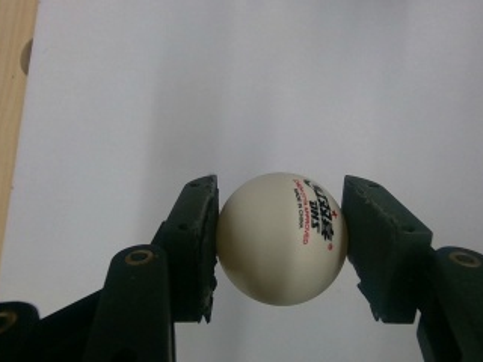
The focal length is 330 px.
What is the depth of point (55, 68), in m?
0.343
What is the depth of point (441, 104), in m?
0.258
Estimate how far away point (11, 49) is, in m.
0.383
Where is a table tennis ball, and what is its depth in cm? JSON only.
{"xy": [281, 239], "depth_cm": 7.4}
